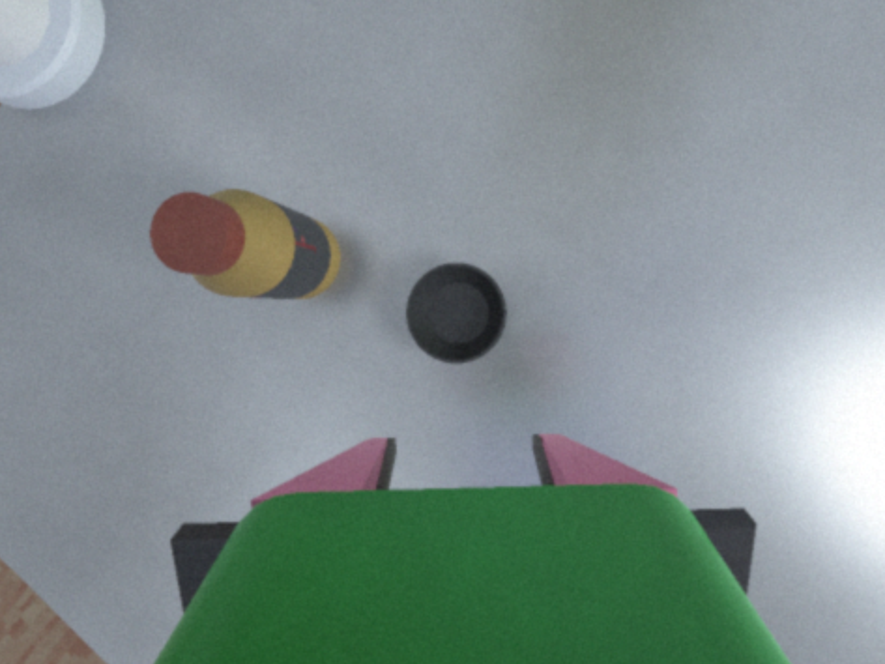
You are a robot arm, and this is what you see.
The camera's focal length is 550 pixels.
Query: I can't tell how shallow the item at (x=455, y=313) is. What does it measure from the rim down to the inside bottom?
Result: 1.3cm.
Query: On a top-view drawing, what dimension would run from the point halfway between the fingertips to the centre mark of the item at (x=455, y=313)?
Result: 4.0cm.
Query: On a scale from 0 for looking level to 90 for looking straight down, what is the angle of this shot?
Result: 81°.
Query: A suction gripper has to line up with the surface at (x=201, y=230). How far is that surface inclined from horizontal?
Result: 0°.
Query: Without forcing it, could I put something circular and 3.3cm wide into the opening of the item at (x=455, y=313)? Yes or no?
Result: Yes.
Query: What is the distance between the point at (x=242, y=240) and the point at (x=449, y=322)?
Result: 11.6cm.
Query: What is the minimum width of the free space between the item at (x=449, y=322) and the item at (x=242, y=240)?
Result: 4.4cm.
